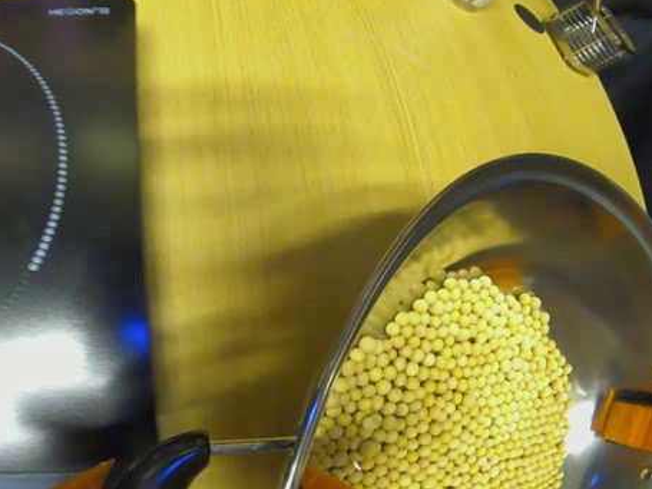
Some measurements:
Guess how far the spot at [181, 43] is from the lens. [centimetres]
about 27.0 centimetres
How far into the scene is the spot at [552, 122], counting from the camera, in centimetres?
about 43.6 centimetres
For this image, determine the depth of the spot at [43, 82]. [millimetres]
about 181 millimetres
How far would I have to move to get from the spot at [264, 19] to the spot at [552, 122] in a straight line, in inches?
about 12.5 inches
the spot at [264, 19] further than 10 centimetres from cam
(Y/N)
Y
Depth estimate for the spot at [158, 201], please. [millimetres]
about 239 millimetres
